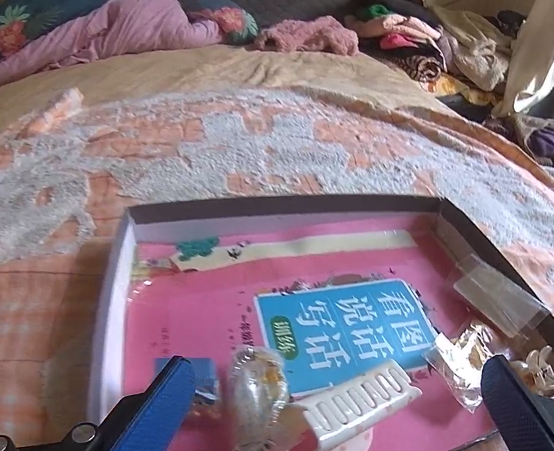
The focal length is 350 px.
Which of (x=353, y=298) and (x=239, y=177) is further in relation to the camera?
(x=239, y=177)

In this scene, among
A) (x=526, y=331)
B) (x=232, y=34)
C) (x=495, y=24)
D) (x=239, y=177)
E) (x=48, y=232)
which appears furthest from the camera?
(x=495, y=24)

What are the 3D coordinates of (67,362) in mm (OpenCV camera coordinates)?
(-141, 83, 189)

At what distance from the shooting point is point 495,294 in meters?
0.234

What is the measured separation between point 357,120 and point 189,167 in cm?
35.5

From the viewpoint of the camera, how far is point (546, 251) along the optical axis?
0.339 metres

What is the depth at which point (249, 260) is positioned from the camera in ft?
0.925

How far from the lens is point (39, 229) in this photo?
0.294m

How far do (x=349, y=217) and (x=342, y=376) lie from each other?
16.0cm

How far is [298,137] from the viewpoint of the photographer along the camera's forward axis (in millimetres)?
517

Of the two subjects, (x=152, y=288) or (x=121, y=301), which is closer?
(x=121, y=301)

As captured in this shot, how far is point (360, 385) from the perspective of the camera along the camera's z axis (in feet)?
0.516

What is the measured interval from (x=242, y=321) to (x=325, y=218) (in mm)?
129

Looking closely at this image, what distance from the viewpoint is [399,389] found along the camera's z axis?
6.23 inches

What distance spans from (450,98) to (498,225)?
135.5 centimetres

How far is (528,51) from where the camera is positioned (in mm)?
1251

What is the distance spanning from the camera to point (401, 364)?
0.207m

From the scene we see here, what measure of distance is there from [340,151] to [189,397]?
43.4 centimetres

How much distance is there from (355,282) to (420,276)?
0.062m

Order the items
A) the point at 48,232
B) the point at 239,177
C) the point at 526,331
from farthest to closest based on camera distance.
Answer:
the point at 239,177
the point at 48,232
the point at 526,331

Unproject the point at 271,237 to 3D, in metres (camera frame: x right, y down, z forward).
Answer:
(-0.005, 0.010, 0.308)

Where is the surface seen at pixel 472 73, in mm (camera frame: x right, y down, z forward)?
(888, -757, 1383)

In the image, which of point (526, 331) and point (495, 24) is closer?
point (526, 331)
